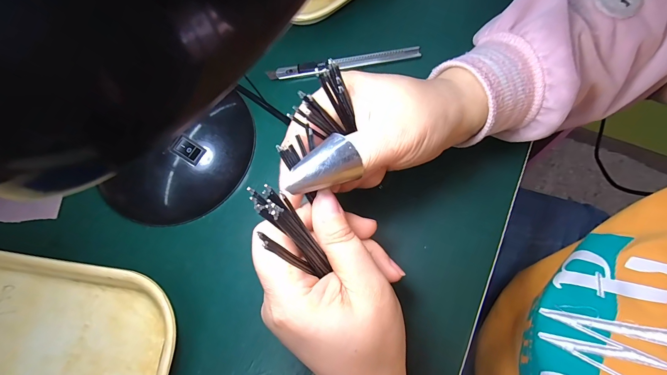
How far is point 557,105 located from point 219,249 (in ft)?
0.822

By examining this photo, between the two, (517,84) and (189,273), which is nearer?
(517,84)

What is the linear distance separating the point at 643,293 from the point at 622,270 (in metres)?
0.015

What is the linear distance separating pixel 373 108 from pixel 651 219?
0.182 m

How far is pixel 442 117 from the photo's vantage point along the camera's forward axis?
156 mm

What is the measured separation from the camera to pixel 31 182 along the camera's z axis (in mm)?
500

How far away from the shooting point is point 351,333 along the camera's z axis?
5.20 inches

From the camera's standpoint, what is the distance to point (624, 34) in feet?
0.589

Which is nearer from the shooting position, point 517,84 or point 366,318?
point 366,318

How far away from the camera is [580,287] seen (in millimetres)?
196

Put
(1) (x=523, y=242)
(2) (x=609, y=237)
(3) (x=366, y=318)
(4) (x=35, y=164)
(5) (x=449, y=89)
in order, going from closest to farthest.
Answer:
(3) (x=366, y=318), (5) (x=449, y=89), (2) (x=609, y=237), (1) (x=523, y=242), (4) (x=35, y=164)

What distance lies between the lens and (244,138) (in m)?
0.245

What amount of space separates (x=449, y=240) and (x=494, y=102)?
0.107 m

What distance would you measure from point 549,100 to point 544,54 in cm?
2.7

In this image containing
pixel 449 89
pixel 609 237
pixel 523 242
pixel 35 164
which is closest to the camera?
pixel 449 89

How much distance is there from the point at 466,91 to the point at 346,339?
0.476 feet

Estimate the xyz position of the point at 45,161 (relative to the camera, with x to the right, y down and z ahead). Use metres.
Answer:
(-0.496, -0.044, 0.516)

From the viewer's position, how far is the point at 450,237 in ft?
0.749

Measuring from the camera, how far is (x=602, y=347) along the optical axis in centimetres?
17.1

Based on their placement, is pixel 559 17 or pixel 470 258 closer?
pixel 559 17

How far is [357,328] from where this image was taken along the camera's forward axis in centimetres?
13.4

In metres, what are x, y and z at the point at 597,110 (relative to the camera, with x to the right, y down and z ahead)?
(0.174, -0.051, 0.198)

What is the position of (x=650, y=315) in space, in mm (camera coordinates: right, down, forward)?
(174, 70, 164)
